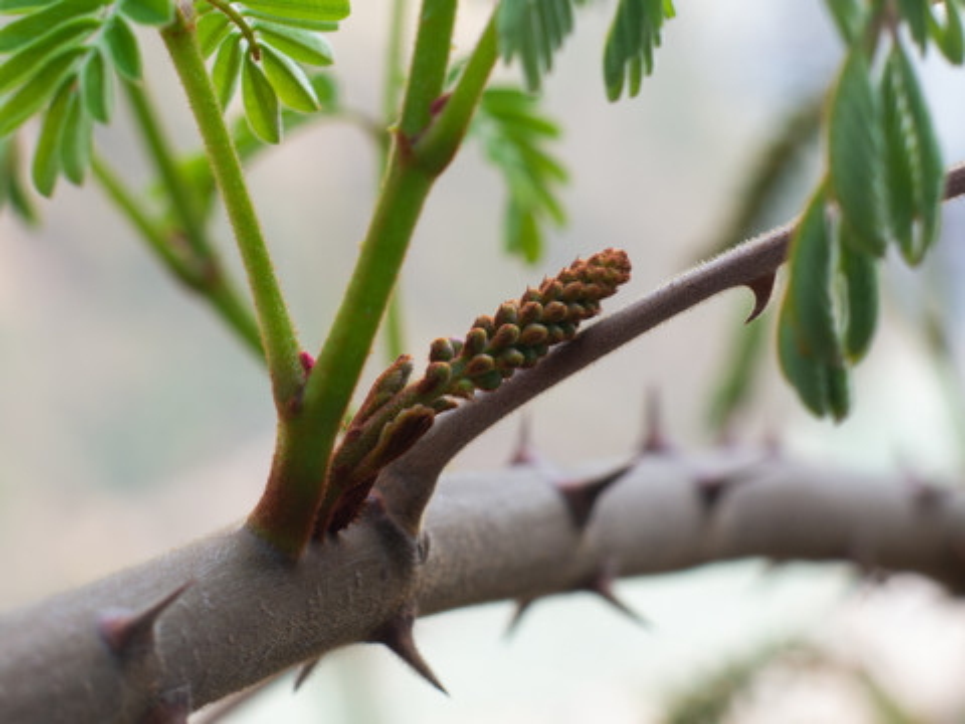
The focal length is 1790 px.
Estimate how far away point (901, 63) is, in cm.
8.7
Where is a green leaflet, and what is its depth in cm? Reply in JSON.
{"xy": [911, 159], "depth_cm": 8.8}
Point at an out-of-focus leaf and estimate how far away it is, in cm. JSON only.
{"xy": [857, 155], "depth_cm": 8.5}
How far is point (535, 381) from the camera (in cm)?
10.3
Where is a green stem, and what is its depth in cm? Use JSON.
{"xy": [242, 216], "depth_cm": 10.0}
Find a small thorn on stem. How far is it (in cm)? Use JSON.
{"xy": [133, 624], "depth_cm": 9.0}
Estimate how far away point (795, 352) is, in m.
0.091
